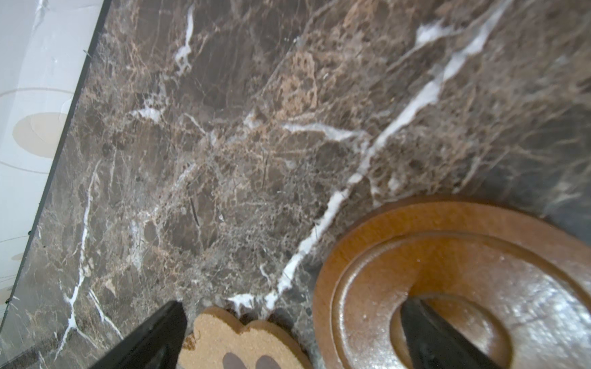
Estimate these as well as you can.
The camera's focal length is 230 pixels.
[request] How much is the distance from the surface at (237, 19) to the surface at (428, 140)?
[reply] 101 millimeters
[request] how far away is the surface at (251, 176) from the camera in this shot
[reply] 122 millimeters
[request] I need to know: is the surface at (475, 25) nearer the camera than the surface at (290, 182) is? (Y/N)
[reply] Y
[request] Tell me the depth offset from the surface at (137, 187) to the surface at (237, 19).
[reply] -52 millimeters
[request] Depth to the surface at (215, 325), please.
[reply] 144 millimeters
